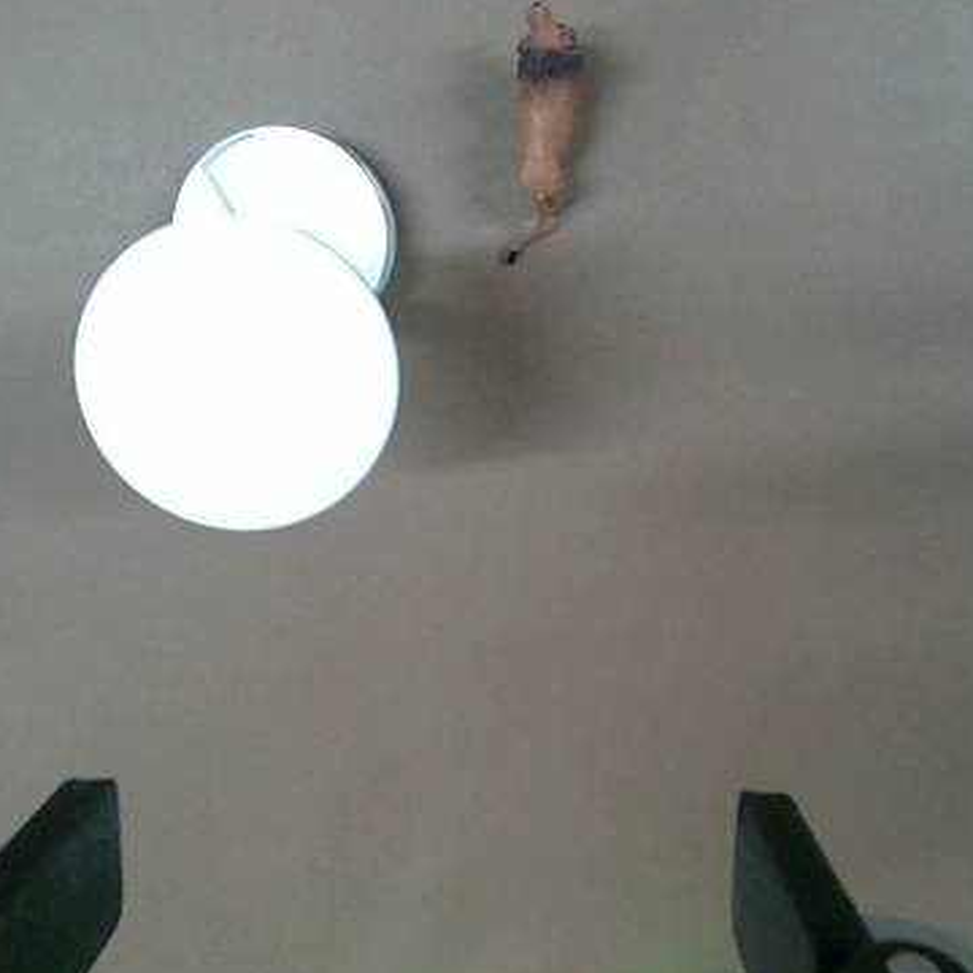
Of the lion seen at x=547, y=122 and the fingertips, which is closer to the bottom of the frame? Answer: The fingertips are closer to the bottom edge than the lion seen at x=547, y=122.
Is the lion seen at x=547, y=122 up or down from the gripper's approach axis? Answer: Go up.
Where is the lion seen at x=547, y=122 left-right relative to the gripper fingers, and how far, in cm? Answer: 3.6 cm to the right, more or less.
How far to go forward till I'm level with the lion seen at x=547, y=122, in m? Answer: Roughly 0.382 m.
